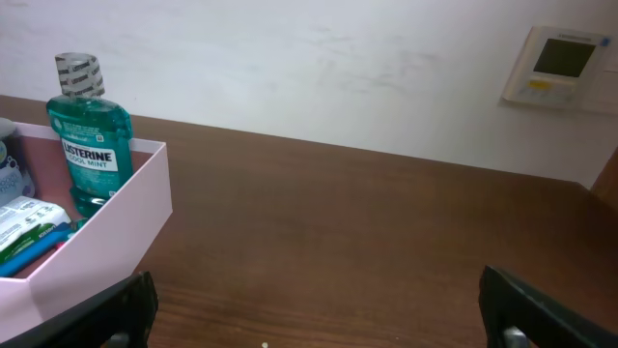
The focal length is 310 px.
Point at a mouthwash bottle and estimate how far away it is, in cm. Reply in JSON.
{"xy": [89, 120], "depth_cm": 28.3}
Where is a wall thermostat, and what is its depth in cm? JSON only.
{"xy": [561, 54], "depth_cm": 51.0}
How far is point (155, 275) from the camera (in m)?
0.30
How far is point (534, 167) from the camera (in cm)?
62.4
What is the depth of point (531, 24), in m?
0.50
